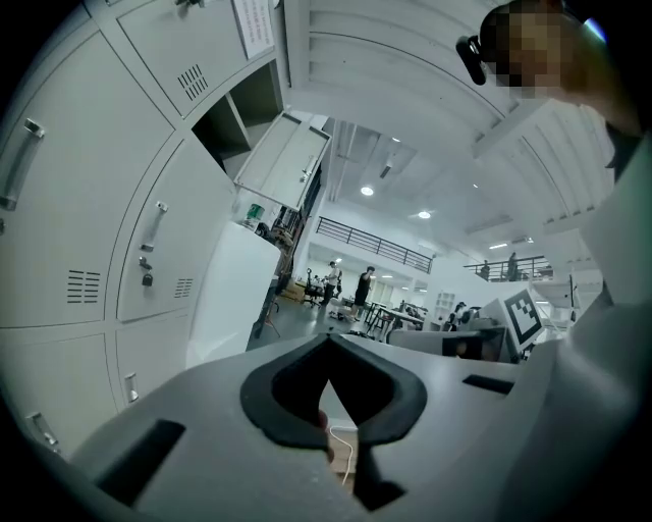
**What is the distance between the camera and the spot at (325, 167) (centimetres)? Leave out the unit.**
465.0

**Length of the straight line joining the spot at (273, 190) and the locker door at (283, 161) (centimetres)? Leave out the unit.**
13.2

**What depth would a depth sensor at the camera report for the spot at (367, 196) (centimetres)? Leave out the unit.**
571.7

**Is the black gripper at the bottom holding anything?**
It doesn't appear to be gripping anything, though a thin white cord is visible just beyond its opening.

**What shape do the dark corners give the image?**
A rounded, fisheye-like view

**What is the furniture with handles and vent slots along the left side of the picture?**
Pale metal lockers

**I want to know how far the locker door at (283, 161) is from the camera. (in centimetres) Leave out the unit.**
53.3

